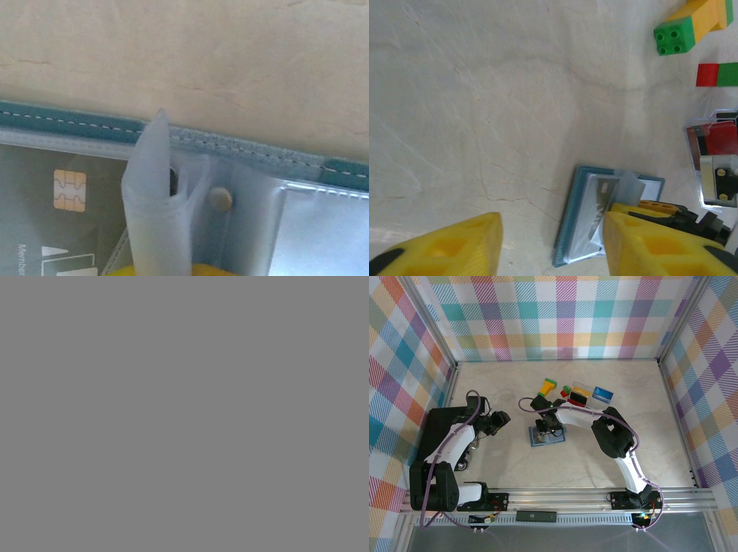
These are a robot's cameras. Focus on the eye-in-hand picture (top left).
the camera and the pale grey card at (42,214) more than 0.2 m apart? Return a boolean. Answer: false
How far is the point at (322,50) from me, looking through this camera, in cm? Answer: 8.0 cm
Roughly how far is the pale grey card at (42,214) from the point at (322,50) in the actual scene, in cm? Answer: 8.4 cm
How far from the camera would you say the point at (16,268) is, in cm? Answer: 10.2 cm
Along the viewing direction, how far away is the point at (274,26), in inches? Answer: 3.1 in
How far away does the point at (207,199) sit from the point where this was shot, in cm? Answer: 8.9 cm
